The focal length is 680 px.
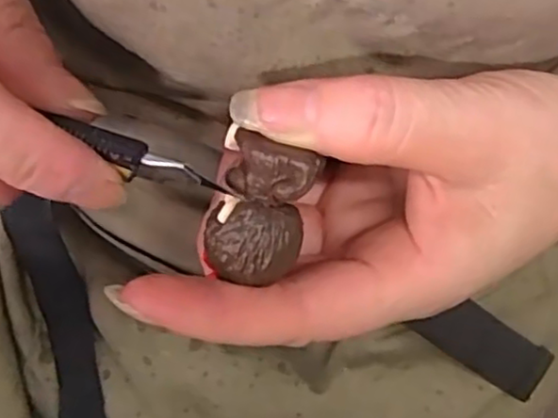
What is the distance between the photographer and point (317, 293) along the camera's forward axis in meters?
0.174

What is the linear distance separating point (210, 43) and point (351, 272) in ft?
0.229

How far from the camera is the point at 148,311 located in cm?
16.2

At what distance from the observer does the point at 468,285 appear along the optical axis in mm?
182

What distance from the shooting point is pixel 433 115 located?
0.545ft

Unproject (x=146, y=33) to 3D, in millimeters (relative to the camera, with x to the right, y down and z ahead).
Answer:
(-35, -47, 181)

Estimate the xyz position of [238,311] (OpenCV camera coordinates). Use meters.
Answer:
(-0.010, 0.025, 0.167)

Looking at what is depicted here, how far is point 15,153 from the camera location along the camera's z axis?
0.151m

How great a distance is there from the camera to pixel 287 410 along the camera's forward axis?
28.8 cm

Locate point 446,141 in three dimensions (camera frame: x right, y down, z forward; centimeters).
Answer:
(4.2, -1.7, 16.9)

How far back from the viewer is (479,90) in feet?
0.571

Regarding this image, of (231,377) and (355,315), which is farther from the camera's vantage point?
(231,377)

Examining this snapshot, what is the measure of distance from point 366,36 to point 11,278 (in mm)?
225

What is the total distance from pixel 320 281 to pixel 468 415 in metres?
0.164

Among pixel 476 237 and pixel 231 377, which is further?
pixel 231 377

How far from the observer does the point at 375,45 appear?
0.610 ft

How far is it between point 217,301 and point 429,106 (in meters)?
0.070

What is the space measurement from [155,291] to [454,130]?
0.083 metres

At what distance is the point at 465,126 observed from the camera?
6.71 inches
